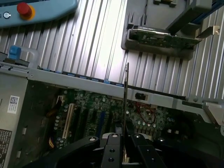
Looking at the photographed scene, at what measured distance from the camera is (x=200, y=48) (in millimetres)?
395

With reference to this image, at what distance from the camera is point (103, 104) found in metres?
0.357

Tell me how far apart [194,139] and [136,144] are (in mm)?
280

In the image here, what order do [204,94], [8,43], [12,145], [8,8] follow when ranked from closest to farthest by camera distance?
[12,145] → [8,8] → [8,43] → [204,94]

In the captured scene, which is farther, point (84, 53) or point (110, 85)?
point (84, 53)

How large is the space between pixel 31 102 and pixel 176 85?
35.2 centimetres

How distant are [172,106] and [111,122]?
0.595 feet

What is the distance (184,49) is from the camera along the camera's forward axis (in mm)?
352

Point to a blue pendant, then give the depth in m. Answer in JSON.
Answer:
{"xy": [35, 10], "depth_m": 0.335}

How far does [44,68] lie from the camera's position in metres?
0.362

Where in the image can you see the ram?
[126, 91]

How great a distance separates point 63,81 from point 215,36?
44.7cm

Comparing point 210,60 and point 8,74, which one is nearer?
point 8,74

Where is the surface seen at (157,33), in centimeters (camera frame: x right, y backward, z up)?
(10.2, -30.3, 11.5)

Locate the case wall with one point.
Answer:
[87,78]

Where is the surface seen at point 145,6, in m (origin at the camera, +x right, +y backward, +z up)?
(0.094, -0.379, 0.220)

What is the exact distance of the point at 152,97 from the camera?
21.1cm

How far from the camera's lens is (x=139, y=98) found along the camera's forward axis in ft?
0.689

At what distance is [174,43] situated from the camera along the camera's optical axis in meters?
0.334

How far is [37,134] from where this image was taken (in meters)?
0.281
